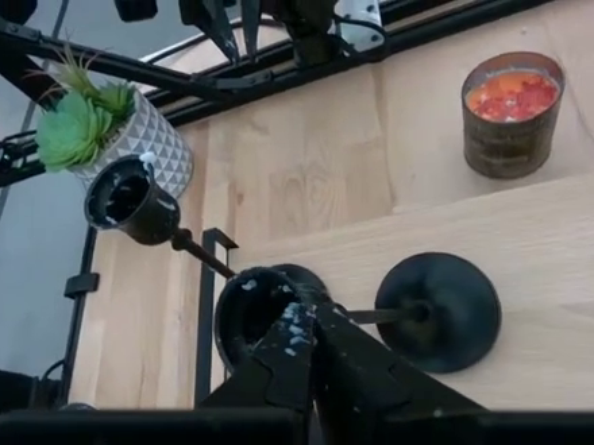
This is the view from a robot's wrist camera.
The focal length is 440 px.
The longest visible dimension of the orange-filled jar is 0.109 m.
